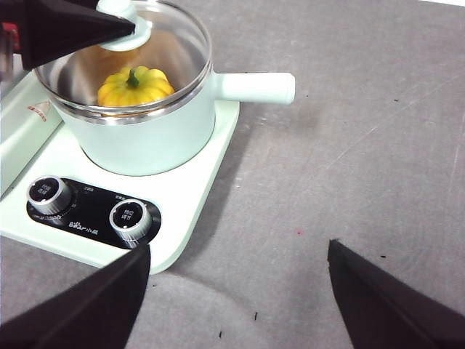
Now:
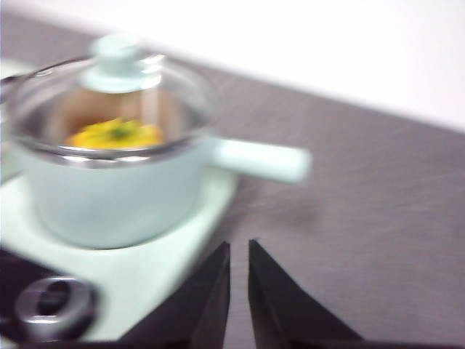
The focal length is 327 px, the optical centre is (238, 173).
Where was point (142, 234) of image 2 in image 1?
[172, 162]
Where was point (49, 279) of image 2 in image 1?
[116, 204]
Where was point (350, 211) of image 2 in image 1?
[345, 113]
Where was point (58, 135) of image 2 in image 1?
[85, 89]
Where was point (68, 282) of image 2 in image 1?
[130, 204]
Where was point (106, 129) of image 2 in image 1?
[122, 78]
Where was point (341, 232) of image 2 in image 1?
[335, 134]
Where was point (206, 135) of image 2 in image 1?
[208, 76]
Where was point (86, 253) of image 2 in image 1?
[134, 181]
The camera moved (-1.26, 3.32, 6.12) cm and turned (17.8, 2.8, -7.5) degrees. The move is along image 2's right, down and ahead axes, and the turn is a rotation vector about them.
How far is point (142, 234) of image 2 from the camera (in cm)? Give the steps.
Match in image 1: (172, 162)
Lens distortion: small
With the camera's turn undone = (172, 162) rotated by (-17.8, -2.8, 7.5) degrees = (148, 256)
Parallax in y = 256 - 234 = 22 px
Pixels from centre = 256 - 173 = 83 px
Depth = (focal length * move down - pixels from centre * move ahead) / parallax = (327 * 3.32 - 83 * 6.12) / 22 = (1085.64 - 507.96) / 22 = 577.68 / 22 = 26.3 cm
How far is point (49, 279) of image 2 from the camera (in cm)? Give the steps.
Match in image 1: (116, 204)
Lens distortion: small
With the camera's turn undone = (116, 204) rotated by (-17.8, -2.8, 7.5) degrees = (77, 295)
Parallax in x = 77 - 49 = 28 px
Pixels from centre = 77 - 238 = -161 px
Depth = (focal length * move right - pixels from centre * move ahead) / parallax = (327 * (-1.26) - (-161) * 6.12) / 28 = (-412.02 - (-985.32)) / 28 = 573.3 / 28 = 20.5 cm
